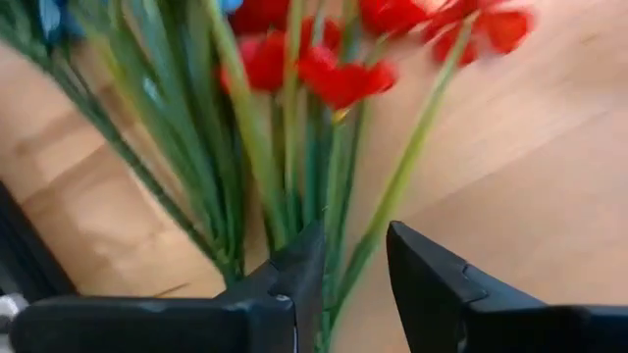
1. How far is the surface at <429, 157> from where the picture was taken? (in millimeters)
About 126 millimeters.
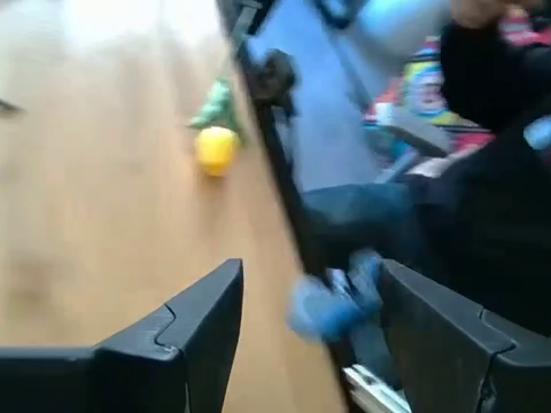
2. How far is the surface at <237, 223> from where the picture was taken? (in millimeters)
About 337 millimeters.
